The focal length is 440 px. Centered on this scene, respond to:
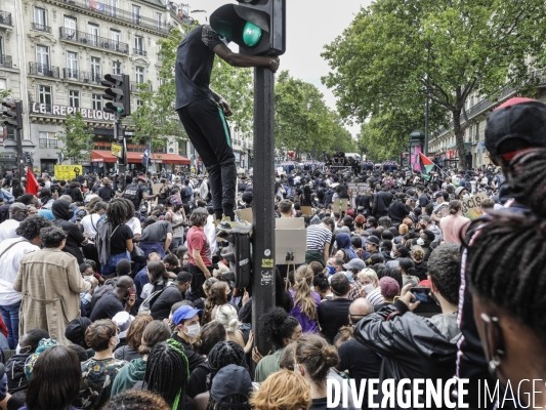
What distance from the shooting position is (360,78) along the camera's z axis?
88.4ft

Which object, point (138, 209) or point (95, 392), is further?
point (138, 209)

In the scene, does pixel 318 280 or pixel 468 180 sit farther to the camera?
pixel 468 180

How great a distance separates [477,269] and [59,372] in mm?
2730

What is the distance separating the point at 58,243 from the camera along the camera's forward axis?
5033 millimetres

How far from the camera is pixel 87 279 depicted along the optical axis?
619cm

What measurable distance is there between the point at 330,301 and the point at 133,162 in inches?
1753

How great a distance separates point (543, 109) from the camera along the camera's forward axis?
1800 millimetres

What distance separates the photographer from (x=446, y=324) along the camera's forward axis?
220cm

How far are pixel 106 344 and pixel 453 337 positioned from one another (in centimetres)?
279

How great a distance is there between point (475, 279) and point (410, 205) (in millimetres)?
12949

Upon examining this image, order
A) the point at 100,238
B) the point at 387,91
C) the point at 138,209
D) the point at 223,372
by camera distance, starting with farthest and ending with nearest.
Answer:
the point at 387,91 > the point at 138,209 > the point at 100,238 > the point at 223,372

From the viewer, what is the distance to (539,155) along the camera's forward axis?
1.10 meters

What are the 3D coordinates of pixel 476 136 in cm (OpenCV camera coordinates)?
(2272, -759, 4880)

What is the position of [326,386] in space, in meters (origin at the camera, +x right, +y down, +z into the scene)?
(0.36, 1.22, 2.97)

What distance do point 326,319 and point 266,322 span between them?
4.88ft

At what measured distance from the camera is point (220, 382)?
2964mm

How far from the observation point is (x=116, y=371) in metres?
3.64

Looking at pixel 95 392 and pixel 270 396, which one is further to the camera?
pixel 95 392

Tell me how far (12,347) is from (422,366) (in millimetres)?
5398

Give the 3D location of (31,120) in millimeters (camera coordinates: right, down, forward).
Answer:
(-21268, -7441, 39698)

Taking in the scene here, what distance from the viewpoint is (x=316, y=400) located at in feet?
9.51

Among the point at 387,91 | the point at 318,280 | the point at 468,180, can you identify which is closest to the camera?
the point at 318,280
